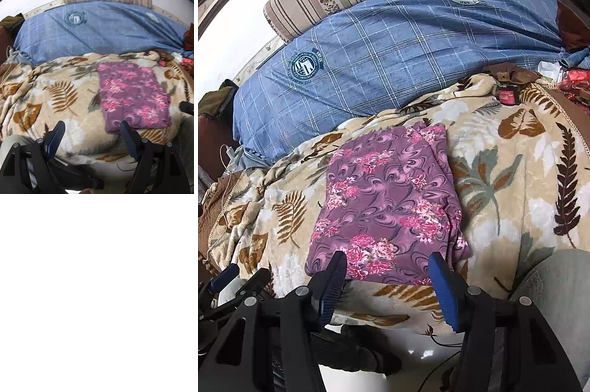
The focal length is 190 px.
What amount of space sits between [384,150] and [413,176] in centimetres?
9.5

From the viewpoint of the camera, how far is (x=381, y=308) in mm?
242

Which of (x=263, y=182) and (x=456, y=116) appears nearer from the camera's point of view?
(x=456, y=116)

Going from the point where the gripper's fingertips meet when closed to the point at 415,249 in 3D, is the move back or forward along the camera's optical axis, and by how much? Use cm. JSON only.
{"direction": "forward", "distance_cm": 8.5}

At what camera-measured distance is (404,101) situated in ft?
1.68

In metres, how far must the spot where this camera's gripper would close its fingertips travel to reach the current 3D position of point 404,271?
0.08

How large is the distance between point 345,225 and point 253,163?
693 mm

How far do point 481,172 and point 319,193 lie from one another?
1.062 ft

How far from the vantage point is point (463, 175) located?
0.27 m

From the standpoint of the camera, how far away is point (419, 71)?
0.46 meters

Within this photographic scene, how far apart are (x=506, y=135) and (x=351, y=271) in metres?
0.34

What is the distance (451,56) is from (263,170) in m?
0.77

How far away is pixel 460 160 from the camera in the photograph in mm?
294

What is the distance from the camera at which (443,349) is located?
0.43 m

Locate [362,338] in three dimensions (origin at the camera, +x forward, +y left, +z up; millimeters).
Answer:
(476, 98, -468)

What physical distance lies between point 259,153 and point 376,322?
0.77m

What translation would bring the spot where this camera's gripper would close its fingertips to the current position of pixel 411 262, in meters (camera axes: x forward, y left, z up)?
(0.076, -0.026, -0.033)

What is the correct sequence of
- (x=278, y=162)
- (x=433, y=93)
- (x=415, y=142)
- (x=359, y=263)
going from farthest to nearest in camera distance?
(x=278, y=162), (x=433, y=93), (x=415, y=142), (x=359, y=263)

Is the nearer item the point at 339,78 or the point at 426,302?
the point at 426,302

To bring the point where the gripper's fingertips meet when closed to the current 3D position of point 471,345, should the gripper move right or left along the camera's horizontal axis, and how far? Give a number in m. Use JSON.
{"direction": "right", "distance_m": 0.036}

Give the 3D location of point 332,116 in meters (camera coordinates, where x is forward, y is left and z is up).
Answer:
(0.569, 0.206, 0.273)

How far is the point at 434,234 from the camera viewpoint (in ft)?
0.70

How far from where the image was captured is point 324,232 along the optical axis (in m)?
0.24

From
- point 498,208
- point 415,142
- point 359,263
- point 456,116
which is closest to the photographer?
point 359,263

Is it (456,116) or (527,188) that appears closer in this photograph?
(527,188)

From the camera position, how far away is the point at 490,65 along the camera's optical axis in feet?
1.27

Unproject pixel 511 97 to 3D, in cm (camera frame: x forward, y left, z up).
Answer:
(35.9, -30.6, 25.8)
